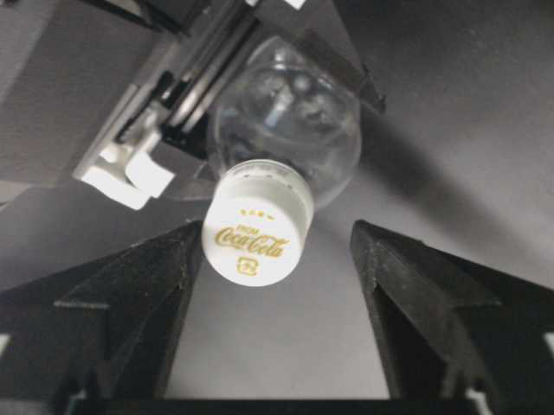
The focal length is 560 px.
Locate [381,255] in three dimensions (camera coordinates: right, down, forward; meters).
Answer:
(0.025, 0.009, 0.131)

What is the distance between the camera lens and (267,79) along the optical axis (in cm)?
23.2

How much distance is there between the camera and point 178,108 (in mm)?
257

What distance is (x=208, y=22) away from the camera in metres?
0.24

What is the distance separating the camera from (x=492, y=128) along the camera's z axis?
0.34 m

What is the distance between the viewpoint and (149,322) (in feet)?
0.41

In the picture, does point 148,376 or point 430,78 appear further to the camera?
point 430,78

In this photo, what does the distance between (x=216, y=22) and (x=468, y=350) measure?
0.659 feet

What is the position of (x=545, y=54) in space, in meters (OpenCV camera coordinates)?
(0.154, -0.091, 0.318)

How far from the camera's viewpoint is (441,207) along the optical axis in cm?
36.8

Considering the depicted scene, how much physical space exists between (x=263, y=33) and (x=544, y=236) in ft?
0.78

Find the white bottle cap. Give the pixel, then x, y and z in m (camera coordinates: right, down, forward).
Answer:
(255, 234), at (-0.005, 0.006, 0.168)

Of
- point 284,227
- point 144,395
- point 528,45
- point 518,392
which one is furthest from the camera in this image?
point 528,45

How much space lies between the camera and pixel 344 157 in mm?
238

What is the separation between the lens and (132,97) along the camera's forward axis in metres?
0.24

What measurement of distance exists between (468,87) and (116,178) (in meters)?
0.21

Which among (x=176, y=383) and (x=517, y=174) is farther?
(x=176, y=383)

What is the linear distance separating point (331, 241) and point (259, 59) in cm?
17.5
